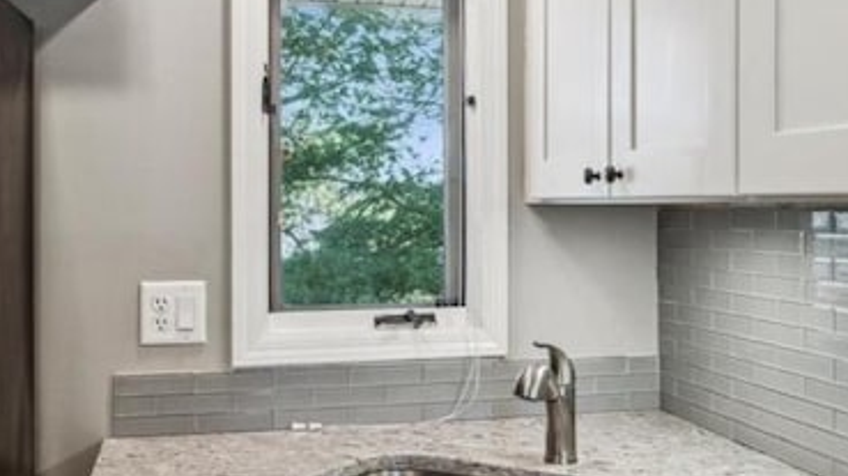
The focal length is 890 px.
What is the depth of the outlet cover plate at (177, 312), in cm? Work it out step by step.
Endpoints: (139, 312), (206, 312)
True span: about 13.5 cm
Apparent span = 206 - 139 = 67 px
Depth = focal length * true span / apparent span = 890 * 13.5 / 67 = 179.3 cm
